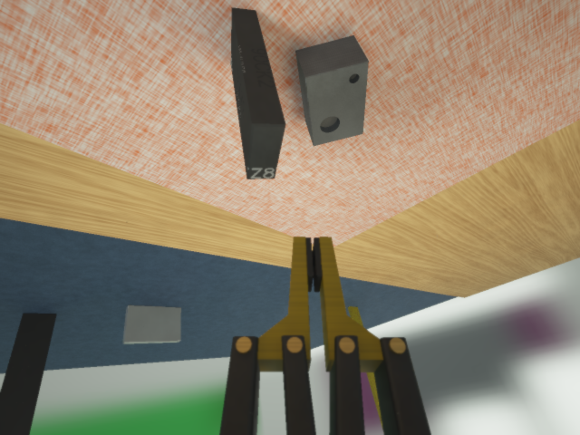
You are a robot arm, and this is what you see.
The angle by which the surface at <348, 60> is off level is 90 degrees.
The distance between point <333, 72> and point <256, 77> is 6.8 cm.
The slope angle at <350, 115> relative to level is 0 degrees.
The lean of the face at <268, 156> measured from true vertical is 90 degrees.
